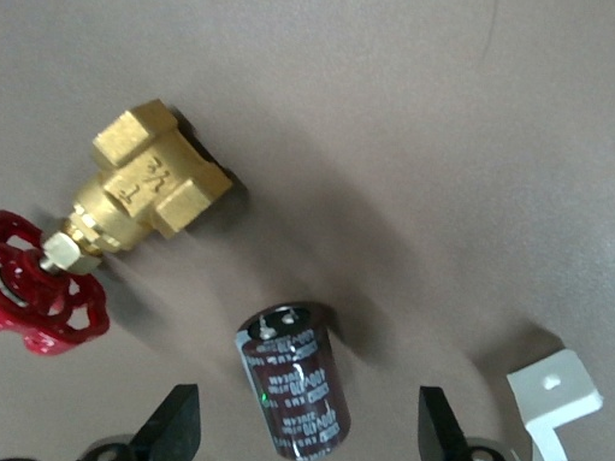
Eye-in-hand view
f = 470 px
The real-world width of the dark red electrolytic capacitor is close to 2.8 cm.
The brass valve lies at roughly 13.1 cm from the camera.
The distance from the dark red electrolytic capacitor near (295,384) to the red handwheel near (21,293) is 8.4 cm.
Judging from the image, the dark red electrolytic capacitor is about 5.3 cm long.
